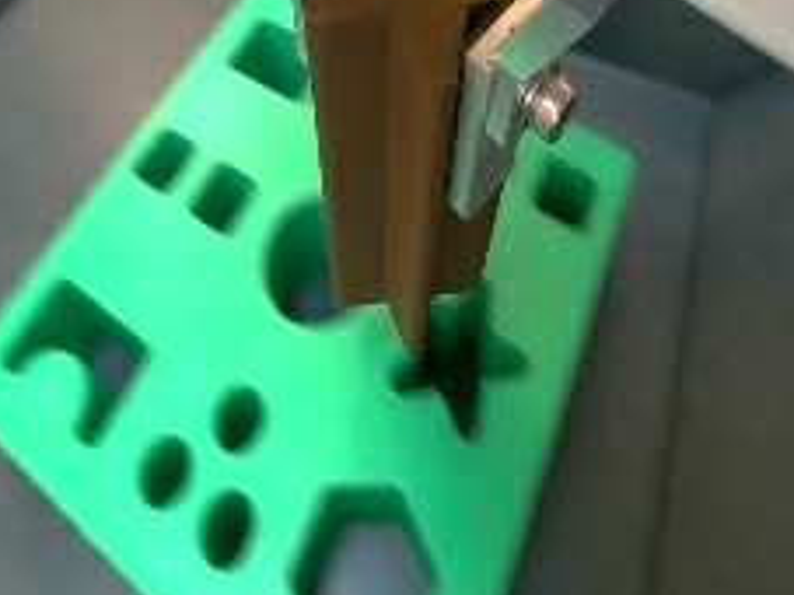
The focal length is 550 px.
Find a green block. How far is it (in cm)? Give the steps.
Position in the image: (152, 376)
Edge pixels: (56, 241), (543, 464)
Size in pixels = sqrt((543 - 56)**2 + (464 - 241)**2) = 536 px
Real size ~ 23.6 cm
Distance = focal length * real size / size in pixels = 550 * 23.6 / 536 = 24.2 cm
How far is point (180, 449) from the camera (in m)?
0.23
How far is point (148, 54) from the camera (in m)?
0.40
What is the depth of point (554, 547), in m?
0.24
